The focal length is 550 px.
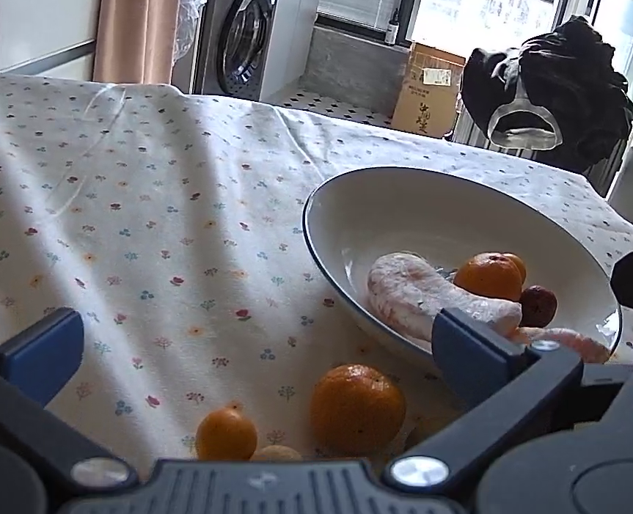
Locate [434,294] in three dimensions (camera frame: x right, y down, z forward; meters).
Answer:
(0.062, 0.020, 0.284)

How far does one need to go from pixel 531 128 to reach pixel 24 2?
112.5cm

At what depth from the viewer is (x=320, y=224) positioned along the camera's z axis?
0.32m

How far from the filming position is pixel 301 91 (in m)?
2.80

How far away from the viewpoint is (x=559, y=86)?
1.12m

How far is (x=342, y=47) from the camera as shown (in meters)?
2.70

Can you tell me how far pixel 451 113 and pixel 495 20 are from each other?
663mm

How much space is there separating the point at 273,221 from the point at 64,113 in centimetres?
22.5

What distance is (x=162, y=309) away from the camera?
27.4 cm

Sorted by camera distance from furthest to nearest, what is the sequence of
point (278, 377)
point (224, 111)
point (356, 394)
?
point (224, 111) > point (278, 377) > point (356, 394)

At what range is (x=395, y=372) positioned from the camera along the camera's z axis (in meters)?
0.28

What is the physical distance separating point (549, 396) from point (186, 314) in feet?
0.72

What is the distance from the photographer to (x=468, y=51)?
8.658 feet

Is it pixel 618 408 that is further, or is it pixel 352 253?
pixel 352 253

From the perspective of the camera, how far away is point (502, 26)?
100.36 inches

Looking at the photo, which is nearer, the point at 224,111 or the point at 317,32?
the point at 224,111

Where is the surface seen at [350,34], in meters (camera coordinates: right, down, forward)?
(0.198, -1.163, 2.701)

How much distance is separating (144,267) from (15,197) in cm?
9.4

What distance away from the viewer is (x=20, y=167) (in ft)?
1.10

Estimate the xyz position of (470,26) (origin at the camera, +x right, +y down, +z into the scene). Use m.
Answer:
(0.835, -1.180, 2.602)

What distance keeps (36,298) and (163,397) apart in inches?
3.21

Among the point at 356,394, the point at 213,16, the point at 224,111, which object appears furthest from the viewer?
the point at 213,16

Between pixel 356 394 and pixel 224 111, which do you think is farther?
pixel 224 111
